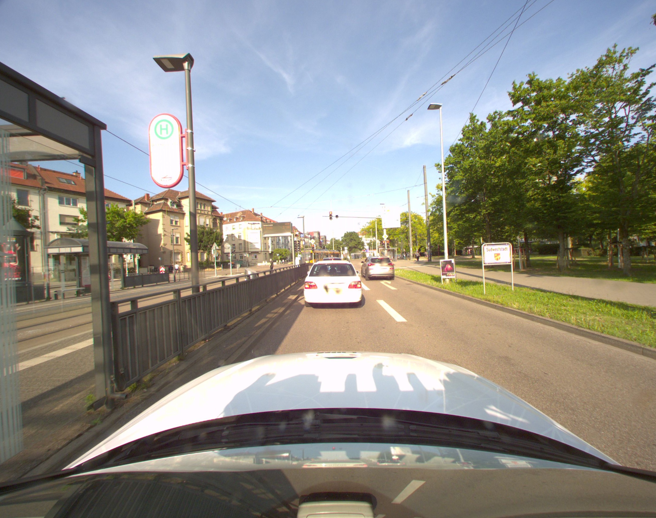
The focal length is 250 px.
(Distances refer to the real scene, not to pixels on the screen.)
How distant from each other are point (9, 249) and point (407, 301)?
8538mm

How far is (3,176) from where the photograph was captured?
163cm

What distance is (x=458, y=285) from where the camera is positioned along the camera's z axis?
1069 centimetres

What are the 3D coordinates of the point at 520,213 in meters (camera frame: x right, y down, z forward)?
(12.64, -2.95, 15.98)

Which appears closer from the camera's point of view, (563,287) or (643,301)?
(643,301)

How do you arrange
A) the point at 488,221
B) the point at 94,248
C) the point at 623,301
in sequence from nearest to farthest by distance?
the point at 94,248
the point at 623,301
the point at 488,221

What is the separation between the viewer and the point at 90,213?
2.29 meters

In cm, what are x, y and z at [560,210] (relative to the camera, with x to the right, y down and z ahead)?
(1251, -261, 1305)

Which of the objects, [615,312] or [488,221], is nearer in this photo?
[615,312]

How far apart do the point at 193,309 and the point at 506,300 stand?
7742 mm

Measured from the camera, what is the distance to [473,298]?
812 cm

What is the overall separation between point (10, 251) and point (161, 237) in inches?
2246

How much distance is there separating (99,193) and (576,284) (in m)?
13.0

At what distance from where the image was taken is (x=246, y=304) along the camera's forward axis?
6005mm

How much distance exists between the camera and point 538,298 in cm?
686

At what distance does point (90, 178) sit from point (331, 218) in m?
22.5

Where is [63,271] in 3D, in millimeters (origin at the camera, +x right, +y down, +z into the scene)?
(-9011, 409, 8601)

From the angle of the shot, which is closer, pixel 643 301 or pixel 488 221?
pixel 643 301

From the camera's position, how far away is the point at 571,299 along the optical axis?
6.59 m

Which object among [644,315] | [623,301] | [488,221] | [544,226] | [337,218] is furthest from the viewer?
[337,218]

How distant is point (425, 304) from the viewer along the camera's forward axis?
7.90 meters

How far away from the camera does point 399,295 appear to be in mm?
9681

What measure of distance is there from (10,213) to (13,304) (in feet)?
1.91
